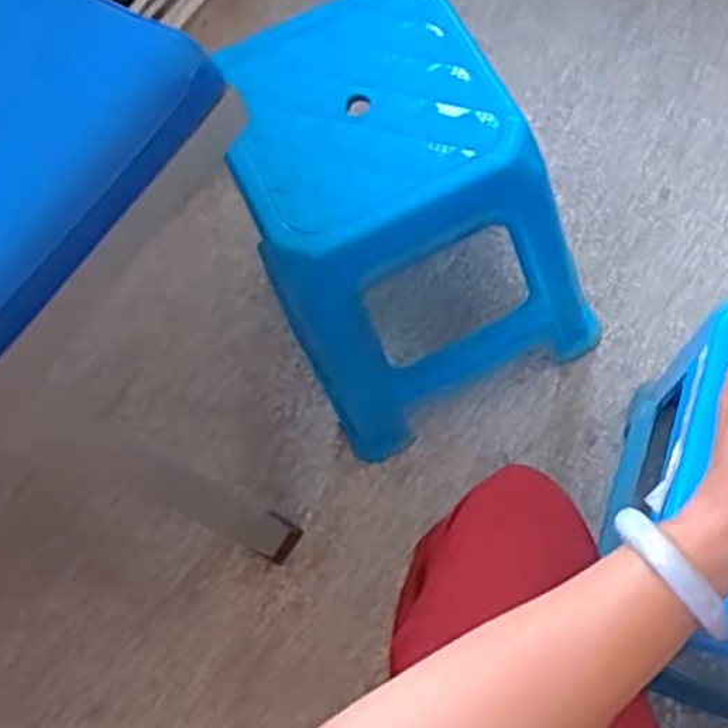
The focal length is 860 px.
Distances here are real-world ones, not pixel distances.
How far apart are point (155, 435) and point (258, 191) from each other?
58.4cm

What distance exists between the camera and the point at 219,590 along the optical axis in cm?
118.9

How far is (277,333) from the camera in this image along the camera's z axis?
1.312 meters

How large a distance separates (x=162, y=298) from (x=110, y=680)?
549 mm

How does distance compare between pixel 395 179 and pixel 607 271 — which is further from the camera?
pixel 607 271

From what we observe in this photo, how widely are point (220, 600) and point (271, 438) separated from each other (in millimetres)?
224

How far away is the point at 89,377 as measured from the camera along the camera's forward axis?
134.7 centimetres

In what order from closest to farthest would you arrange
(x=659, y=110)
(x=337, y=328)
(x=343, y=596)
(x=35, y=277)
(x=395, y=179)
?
(x=35, y=277)
(x=395, y=179)
(x=337, y=328)
(x=343, y=596)
(x=659, y=110)

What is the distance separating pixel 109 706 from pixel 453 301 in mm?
692

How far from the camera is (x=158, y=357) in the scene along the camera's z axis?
1.377 metres

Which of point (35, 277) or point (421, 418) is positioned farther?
point (421, 418)

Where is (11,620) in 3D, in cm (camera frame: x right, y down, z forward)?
(-42.9, 31.8, 121.0)

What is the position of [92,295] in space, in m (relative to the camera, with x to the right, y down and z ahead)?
(-0.385, -0.104, 1.354)

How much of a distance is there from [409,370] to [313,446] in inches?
8.73

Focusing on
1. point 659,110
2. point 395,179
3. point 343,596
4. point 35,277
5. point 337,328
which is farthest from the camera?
point 659,110

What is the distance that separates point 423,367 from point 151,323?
51.5cm

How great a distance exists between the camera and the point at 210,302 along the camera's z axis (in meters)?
1.380

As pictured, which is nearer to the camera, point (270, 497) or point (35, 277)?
point (35, 277)

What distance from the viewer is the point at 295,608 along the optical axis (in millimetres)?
1158

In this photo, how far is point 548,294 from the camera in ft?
3.353

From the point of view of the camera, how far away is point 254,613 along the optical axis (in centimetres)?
116.2

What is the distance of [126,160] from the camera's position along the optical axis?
0.573 metres

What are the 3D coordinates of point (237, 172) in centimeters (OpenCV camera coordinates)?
(-11.7, -18.6, 85.8)
